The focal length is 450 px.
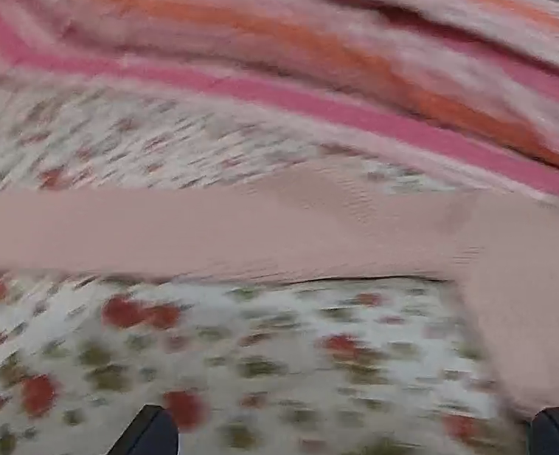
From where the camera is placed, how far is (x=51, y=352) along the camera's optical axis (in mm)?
193

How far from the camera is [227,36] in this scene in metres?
0.531

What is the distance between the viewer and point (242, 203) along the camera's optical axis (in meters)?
0.321

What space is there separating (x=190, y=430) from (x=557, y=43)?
50.9 cm

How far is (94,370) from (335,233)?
18.2cm

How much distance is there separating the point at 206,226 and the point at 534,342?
220mm

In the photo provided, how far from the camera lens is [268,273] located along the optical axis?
260 millimetres

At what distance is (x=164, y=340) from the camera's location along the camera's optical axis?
8.23 inches

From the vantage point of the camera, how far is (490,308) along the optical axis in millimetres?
264

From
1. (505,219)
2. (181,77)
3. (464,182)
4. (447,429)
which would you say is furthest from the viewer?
(181,77)

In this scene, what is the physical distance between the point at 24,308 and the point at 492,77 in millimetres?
481

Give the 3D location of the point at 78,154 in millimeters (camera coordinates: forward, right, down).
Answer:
(360, -173, -65)

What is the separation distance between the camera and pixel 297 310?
0.777ft

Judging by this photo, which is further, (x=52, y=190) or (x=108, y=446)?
(x=52, y=190)

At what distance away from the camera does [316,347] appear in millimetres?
216

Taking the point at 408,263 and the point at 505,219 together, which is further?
the point at 505,219

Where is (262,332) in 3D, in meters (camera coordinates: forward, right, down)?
(0.220, -0.009, 0.051)

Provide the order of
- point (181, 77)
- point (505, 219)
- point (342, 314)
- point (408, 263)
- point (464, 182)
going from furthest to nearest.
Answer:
point (181, 77), point (464, 182), point (505, 219), point (408, 263), point (342, 314)

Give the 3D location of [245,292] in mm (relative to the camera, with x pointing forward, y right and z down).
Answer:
(245, -18, 35)

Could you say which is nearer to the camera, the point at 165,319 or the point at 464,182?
the point at 165,319

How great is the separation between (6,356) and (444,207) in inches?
13.32

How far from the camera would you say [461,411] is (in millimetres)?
189

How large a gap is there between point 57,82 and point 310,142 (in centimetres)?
34.2
